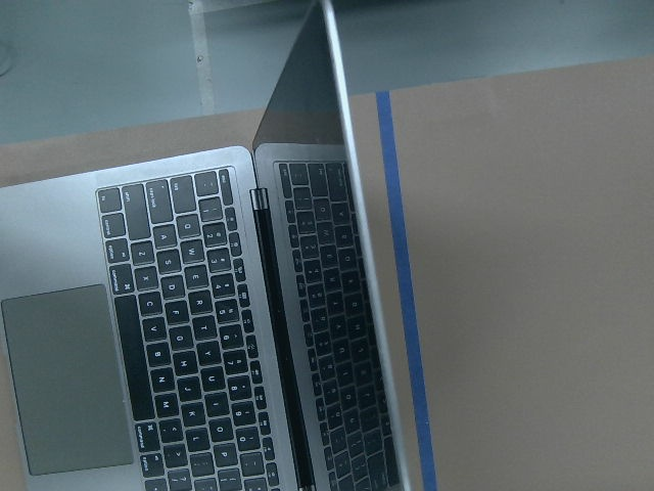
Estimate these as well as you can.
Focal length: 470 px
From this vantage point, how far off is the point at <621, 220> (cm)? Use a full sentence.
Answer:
The point at <621, 220> sits 34.1 centimeters from the camera.
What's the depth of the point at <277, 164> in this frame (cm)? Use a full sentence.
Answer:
Seen from the camera, the point at <277, 164> lies at a depth of 33.7 centimeters.
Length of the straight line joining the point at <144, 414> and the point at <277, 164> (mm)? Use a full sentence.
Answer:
As the crow flies, the point at <144, 414> to the point at <277, 164> is 209 millimeters.
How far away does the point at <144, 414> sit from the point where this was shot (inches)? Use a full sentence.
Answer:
The range from the camera to the point at <144, 414> is 13.8 inches.
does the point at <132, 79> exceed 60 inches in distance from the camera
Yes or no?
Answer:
no
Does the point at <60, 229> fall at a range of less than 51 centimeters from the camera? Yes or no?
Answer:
yes
